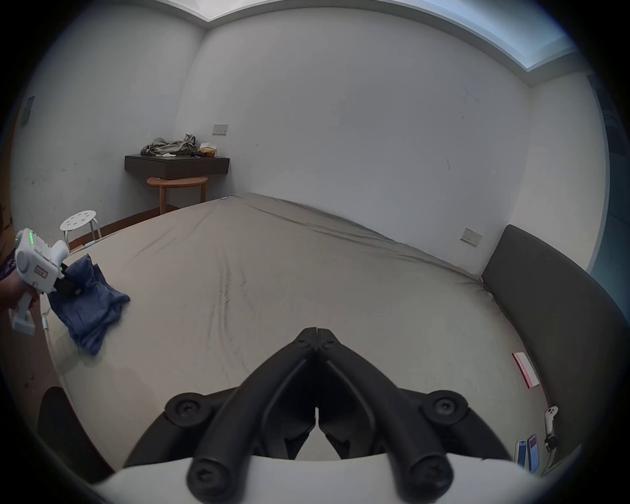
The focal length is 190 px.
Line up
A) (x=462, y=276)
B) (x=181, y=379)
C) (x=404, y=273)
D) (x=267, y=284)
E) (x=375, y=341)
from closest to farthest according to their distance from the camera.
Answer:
(x=181, y=379) < (x=375, y=341) < (x=267, y=284) < (x=404, y=273) < (x=462, y=276)

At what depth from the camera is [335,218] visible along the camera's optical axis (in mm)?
1264

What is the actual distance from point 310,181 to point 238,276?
96.1cm

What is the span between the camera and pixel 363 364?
2.85 inches

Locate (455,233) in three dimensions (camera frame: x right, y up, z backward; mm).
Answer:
(1010, 134, -1089)

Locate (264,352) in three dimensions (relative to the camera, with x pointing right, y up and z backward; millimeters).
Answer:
(-100, -202, -334)

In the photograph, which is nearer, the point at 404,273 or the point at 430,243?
the point at 404,273

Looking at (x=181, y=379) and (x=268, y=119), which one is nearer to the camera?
(x=181, y=379)

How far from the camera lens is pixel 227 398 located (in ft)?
0.177

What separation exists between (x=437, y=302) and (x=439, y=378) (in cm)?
39.5

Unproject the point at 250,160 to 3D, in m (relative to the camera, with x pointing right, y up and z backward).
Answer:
(-0.507, 0.733, -1.317)

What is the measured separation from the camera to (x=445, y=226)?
1.096 meters

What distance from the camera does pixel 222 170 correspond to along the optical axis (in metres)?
1.339

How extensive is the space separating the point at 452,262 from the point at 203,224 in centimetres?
161.5

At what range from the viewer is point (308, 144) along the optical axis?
115.8 cm

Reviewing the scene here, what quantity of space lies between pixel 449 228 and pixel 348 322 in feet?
3.676

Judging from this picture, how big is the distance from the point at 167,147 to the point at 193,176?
468mm

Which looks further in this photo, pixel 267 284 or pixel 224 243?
pixel 224 243

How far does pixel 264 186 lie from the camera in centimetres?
137.1

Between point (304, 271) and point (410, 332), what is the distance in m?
0.396

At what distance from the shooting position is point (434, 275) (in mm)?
898

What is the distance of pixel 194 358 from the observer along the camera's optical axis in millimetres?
268

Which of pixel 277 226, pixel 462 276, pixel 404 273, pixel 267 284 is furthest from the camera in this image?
pixel 462 276
